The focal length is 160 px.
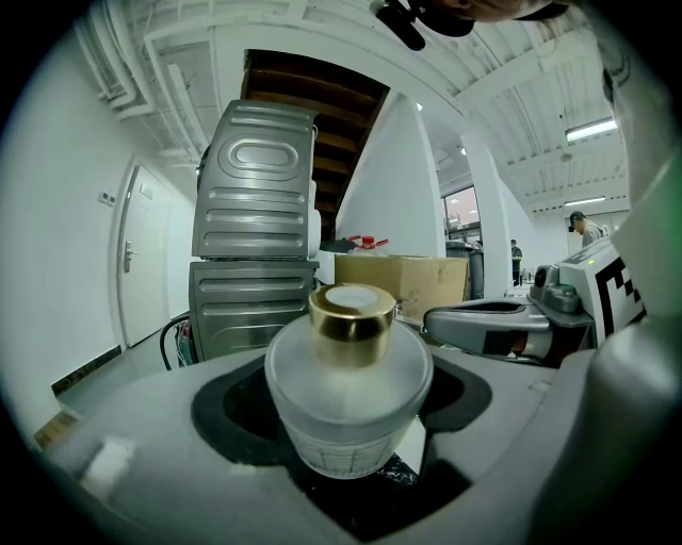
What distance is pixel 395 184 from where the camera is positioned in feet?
4.146

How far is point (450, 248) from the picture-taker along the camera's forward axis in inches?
45.31

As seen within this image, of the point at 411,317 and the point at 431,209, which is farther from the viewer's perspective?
the point at 431,209

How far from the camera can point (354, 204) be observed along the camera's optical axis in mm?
2003

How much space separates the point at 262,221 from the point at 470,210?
699.5 cm

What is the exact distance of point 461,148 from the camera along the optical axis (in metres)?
3.878

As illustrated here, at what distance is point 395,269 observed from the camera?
0.537 m

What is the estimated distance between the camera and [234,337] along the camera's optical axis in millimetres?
527

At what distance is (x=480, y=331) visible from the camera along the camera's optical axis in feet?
0.300

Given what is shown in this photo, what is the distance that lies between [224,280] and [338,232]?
2126 millimetres

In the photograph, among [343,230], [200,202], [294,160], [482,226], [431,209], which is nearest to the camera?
[200,202]

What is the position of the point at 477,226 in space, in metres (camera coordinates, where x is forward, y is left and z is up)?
(4.636, -4.741, 1.496)

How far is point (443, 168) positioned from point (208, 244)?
22.680 feet

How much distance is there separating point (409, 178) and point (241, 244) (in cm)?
123.1

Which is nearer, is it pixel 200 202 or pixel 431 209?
pixel 200 202

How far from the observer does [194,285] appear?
473 mm

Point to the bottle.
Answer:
(347,394)

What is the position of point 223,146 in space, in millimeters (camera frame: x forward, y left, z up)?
(486, 512, 519)
